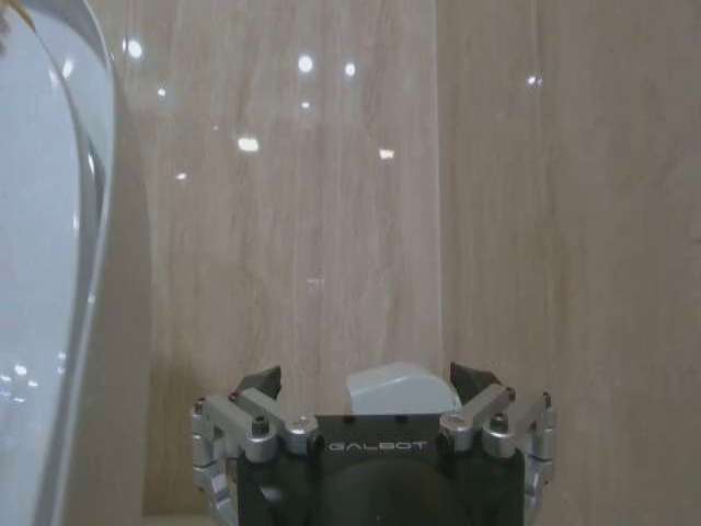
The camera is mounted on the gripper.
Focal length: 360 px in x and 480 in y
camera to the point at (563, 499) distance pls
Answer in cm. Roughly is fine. 23 cm
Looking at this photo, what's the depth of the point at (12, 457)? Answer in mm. 126 mm
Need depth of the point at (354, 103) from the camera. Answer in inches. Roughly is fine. 20 in
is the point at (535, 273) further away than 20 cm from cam yes
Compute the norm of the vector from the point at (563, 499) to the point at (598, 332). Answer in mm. 89 mm
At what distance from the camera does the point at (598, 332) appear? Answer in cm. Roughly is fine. 21 cm
